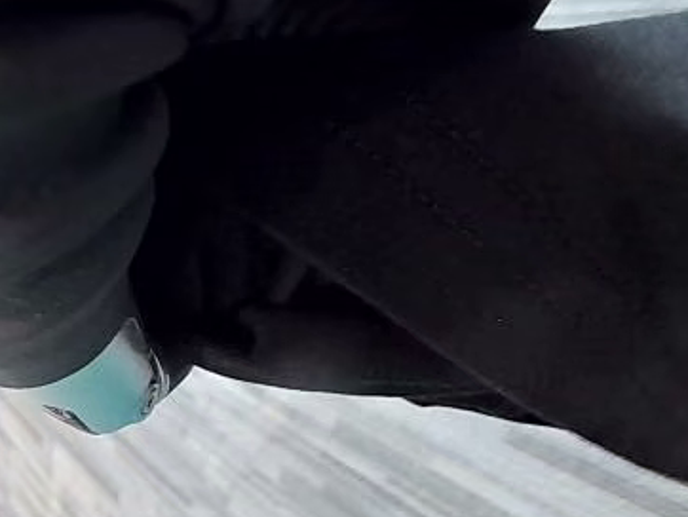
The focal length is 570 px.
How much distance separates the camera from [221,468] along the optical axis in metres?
1.007

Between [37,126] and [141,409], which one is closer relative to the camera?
[37,126]

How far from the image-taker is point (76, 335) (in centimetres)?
7.1

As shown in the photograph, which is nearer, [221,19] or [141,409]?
[221,19]

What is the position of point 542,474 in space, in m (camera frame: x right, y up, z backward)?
(0.217, -0.242, -0.696)

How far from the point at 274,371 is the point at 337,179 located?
4.1 centimetres

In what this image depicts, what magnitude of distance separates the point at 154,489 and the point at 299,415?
44.7 cm

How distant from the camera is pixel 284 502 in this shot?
3.016ft

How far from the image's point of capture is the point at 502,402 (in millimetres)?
105

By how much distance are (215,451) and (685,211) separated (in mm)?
1036

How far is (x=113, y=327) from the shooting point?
7.9cm

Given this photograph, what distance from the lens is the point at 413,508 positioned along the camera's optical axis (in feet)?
2.589

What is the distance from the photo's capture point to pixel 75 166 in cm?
5.6

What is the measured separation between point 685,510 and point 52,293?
699 mm

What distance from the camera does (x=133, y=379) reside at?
0.093 meters

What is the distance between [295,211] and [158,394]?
0.048 m

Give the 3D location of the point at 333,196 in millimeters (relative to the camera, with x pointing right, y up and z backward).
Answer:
(-2, 9, -81)

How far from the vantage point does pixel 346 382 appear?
0.105 meters

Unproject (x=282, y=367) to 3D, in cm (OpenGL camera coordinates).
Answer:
(-1.1, -2.0, -10.4)
